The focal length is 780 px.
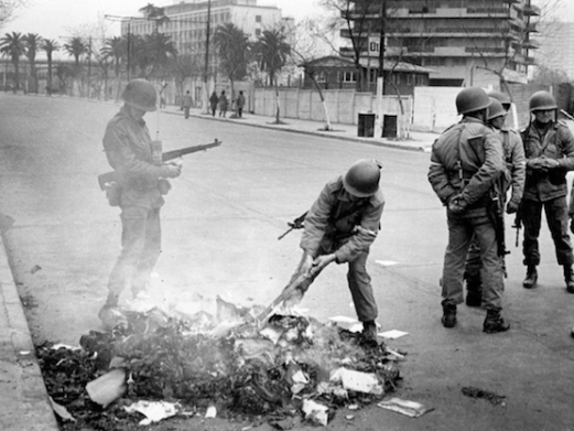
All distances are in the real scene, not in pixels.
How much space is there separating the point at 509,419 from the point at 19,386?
2.91 m

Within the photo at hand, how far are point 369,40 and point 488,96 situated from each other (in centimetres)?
2458

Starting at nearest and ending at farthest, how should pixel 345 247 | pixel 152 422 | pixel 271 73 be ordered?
pixel 152 422
pixel 345 247
pixel 271 73

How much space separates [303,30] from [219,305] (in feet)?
168

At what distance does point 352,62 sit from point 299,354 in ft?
188

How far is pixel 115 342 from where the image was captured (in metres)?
5.14

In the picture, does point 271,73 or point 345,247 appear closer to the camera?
point 345,247

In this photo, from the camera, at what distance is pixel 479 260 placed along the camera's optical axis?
7069 mm

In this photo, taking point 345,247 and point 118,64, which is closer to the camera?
point 345,247

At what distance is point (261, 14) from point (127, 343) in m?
76.0

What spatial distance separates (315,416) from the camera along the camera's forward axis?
4463mm

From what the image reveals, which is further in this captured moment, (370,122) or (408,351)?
(370,122)

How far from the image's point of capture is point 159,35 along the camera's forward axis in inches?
1573

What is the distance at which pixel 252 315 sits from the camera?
5.56 m

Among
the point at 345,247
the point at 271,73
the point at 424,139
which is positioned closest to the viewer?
the point at 345,247

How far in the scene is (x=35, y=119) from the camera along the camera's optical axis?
129 ft

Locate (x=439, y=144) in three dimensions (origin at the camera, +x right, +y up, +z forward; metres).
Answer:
(1.26, 0.59, 6.43)

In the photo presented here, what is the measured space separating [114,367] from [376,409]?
1650mm

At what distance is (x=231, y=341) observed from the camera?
16.4 ft

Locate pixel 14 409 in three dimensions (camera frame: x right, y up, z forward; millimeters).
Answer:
(-1508, -1075, 4323)

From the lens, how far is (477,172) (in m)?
6.16

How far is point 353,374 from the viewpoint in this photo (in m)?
4.94

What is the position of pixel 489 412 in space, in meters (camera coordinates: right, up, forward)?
(1.20, -1.17, 4.60)
